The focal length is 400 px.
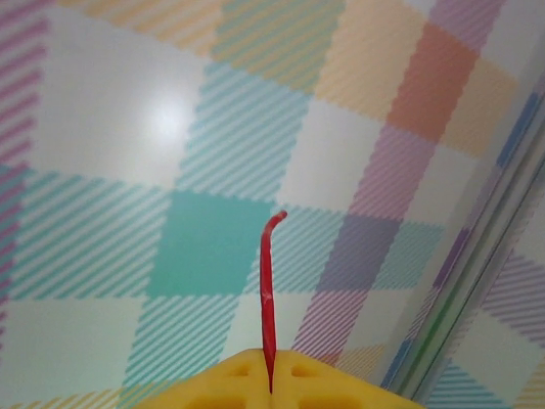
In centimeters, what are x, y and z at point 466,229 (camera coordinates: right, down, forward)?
(25.1, 3.3, 51.8)

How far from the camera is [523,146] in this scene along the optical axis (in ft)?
1.60

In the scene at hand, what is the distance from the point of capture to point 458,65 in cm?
37.8

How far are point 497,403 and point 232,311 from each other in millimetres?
393

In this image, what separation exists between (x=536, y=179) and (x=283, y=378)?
0.53 meters

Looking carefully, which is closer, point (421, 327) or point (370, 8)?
point (370, 8)

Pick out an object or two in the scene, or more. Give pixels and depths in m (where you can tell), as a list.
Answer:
- checked wall (203, 253): 0.309 m
- thin red cable (266, 293)

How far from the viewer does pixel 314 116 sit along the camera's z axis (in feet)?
1.03

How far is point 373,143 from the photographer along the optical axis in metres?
0.36

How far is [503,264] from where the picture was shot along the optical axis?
51.9cm

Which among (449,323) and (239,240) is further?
(449,323)

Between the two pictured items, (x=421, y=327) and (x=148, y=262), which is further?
(x=421, y=327)

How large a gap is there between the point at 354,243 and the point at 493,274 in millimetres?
246

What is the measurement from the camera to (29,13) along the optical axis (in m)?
0.20

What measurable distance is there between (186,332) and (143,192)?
0.443ft

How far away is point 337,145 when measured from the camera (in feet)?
1.11

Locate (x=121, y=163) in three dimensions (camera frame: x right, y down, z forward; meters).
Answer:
(-0.093, -0.025, 0.248)

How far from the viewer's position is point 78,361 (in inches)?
11.28
